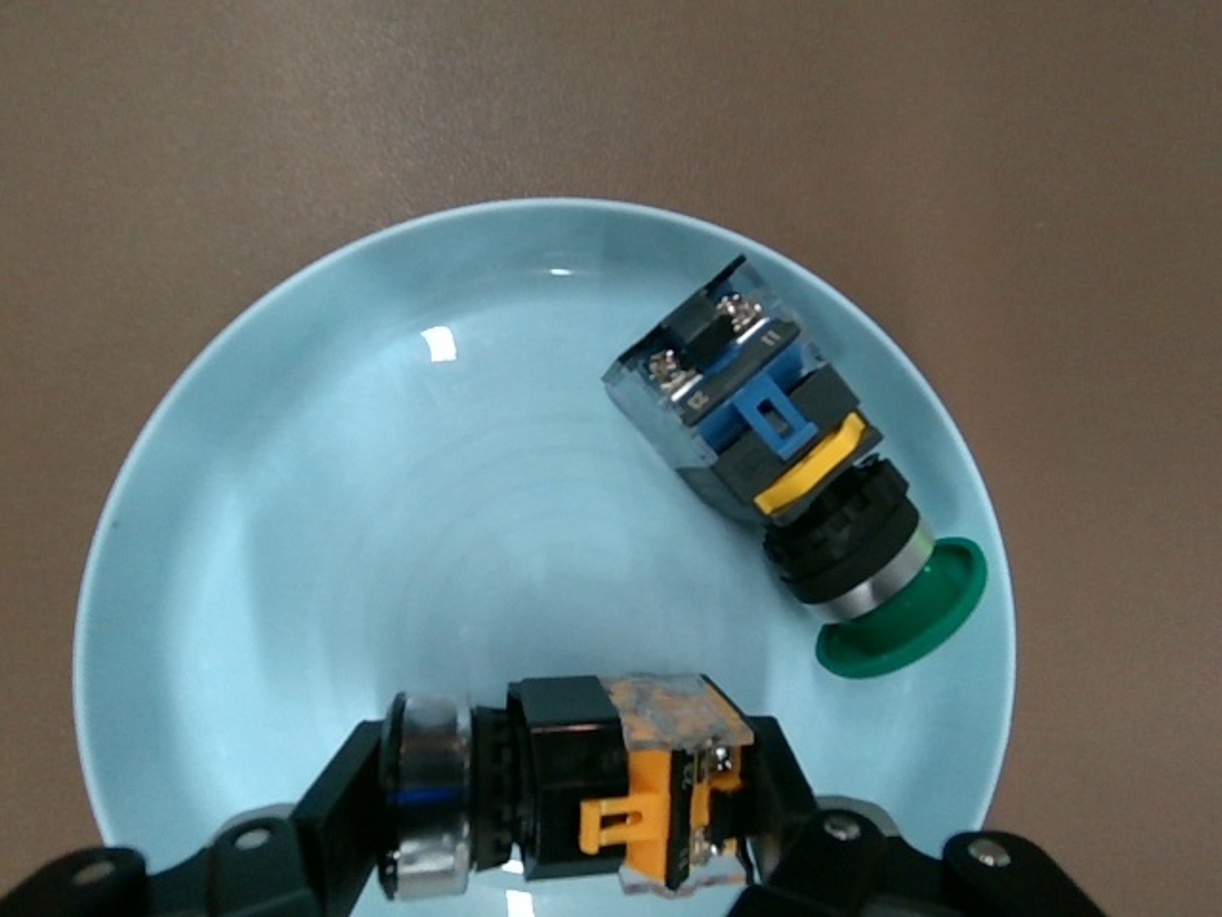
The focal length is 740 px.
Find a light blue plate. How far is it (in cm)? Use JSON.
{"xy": [392, 491], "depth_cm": 15.9}
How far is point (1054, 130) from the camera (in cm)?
17.1
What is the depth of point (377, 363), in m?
0.155
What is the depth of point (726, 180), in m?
0.165
